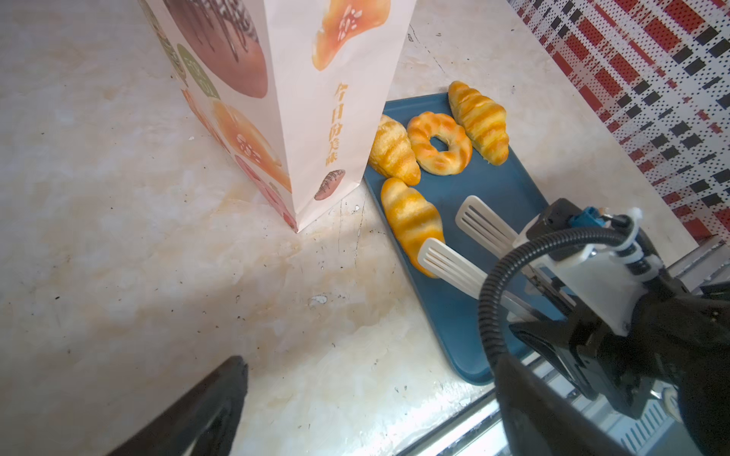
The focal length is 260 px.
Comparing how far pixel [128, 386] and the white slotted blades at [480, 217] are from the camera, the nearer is pixel [128, 386].
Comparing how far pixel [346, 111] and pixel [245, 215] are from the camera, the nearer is pixel [346, 111].
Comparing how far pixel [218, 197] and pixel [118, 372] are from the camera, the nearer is pixel [118, 372].
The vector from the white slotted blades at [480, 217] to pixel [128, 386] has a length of thirty-eight centimetres.
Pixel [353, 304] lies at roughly twenty-nine centimetres from the camera.
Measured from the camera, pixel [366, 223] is thirty-three centimetres away.
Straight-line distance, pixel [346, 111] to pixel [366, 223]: sixteen centimetres.
